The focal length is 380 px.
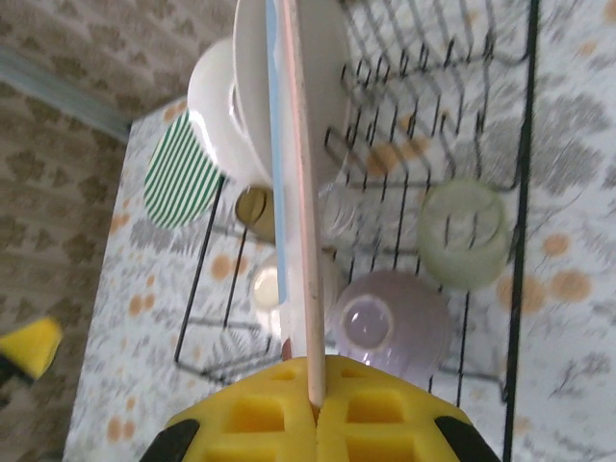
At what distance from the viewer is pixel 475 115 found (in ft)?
1.38

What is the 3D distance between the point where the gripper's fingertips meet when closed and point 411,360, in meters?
0.24

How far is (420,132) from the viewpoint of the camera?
454mm

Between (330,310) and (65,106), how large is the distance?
803mm

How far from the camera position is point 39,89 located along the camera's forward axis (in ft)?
2.58

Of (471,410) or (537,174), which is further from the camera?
(537,174)

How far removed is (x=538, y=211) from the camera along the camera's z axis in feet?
1.18

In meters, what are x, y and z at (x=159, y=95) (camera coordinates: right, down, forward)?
(-0.344, -0.306, 0.848)

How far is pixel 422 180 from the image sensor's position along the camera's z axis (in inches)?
17.12

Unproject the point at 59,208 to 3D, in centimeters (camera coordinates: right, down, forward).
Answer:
(-54.1, -4.8, 79.9)

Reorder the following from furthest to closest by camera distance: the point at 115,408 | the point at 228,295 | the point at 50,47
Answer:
the point at 50,47 → the point at 115,408 → the point at 228,295

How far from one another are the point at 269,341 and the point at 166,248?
0.30m

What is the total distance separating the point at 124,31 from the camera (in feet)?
2.23

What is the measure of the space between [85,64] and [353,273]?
0.72 m

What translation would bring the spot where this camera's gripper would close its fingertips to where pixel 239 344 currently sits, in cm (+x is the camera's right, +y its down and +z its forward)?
(-10.0, 12.1, 42.4)

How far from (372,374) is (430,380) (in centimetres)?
32.5

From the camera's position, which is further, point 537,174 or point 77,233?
point 77,233

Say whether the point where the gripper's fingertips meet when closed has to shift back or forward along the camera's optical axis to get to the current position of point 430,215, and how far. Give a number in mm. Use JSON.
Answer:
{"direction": "forward", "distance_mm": 181}

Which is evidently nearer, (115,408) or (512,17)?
(512,17)

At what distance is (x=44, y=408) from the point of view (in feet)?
2.37

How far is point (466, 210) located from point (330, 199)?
14.7 cm

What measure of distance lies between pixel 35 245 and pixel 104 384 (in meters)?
0.32

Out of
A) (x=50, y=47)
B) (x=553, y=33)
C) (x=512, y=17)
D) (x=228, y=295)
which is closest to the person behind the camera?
(x=553, y=33)

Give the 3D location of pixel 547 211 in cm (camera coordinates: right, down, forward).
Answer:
(22.5, -1.9, 35.5)

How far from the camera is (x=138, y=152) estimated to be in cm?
83.0

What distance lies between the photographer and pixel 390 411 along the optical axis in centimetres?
7.1

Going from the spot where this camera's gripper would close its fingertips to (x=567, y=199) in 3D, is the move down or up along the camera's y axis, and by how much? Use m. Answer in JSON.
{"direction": "up", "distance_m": 0.065}
